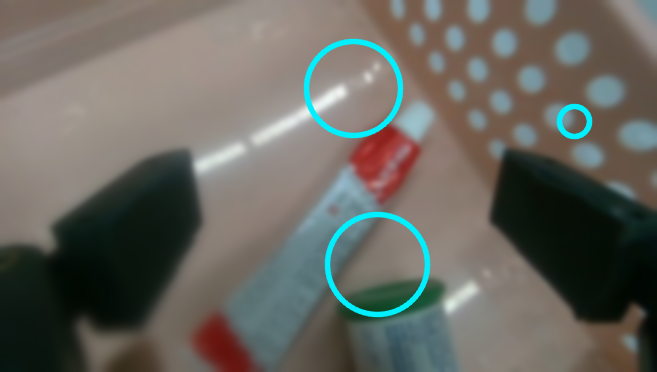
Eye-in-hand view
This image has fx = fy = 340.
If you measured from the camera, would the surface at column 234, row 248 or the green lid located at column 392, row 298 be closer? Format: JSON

{"estimate": "green lid located at column 392, row 298"}

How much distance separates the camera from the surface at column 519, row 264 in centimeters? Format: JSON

{"estimate_cm": 15.0}

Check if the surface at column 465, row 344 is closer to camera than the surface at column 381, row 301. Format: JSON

{"estimate": false}

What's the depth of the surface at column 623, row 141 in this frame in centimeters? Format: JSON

{"estimate_cm": 9.6}

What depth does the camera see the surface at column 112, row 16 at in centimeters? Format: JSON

{"estimate_cm": 14.8}

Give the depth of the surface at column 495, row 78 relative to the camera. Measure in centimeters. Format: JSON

{"estimate_cm": 12.2}

